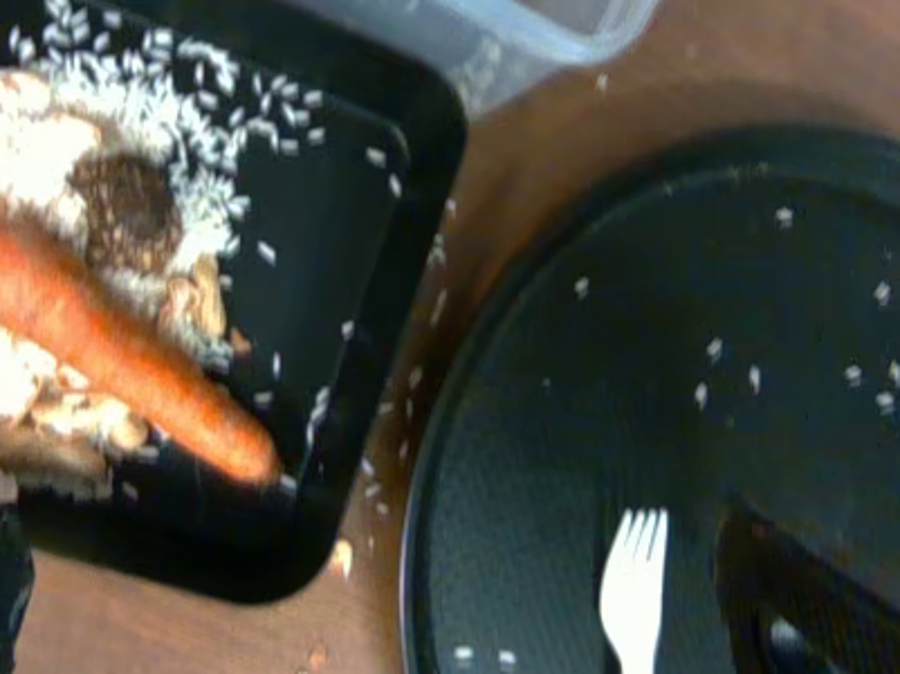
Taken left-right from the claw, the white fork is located 10.2 centimetres right.
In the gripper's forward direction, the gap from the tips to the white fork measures 13.4 centimetres.
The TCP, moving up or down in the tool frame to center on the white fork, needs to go 16.5 centimetres down.
